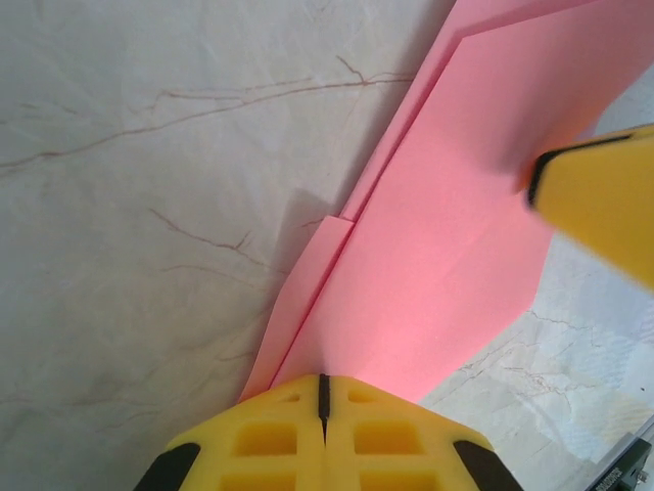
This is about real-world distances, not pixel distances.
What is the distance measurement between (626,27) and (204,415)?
167mm

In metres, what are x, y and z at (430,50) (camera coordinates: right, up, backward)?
(0.023, 0.041, -0.083)

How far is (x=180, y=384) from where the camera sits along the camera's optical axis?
0.073m

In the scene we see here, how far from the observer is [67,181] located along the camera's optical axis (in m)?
0.053

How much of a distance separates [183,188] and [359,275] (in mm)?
43

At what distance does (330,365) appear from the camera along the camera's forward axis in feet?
0.305

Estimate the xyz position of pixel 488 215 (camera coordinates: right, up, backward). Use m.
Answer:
(0.047, 0.009, -0.111)

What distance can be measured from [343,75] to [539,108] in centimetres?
6.7

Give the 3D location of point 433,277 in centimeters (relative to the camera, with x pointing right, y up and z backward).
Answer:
(3.0, -0.8, -10.5)

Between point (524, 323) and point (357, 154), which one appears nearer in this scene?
point (357, 154)

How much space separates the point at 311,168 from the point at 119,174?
0.033 metres

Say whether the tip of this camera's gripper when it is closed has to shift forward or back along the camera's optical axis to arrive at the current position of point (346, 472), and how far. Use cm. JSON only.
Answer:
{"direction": "back", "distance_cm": 3.7}

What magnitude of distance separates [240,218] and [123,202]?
0.019 metres

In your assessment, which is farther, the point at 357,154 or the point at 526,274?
the point at 526,274

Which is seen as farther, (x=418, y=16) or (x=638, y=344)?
(x=638, y=344)

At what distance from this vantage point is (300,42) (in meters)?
0.067

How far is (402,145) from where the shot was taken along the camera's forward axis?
0.085 metres

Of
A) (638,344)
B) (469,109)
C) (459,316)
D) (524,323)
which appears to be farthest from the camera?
(638,344)

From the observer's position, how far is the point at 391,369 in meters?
0.107

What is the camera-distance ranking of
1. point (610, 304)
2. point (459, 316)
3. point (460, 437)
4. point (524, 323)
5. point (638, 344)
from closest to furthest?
point (460, 437)
point (459, 316)
point (524, 323)
point (610, 304)
point (638, 344)

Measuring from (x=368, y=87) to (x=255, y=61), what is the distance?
0.024m

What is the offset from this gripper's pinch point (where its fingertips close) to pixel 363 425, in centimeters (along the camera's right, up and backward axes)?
(0.7, 0.4, 2.3)

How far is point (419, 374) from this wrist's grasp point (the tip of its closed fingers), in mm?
37

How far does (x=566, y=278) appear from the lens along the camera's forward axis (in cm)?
16.5

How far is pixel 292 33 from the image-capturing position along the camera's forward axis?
0.066 meters

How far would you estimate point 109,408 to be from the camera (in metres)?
0.066

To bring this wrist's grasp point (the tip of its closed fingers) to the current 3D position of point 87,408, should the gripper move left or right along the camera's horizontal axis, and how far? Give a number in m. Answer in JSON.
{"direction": "left", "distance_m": 0.038}
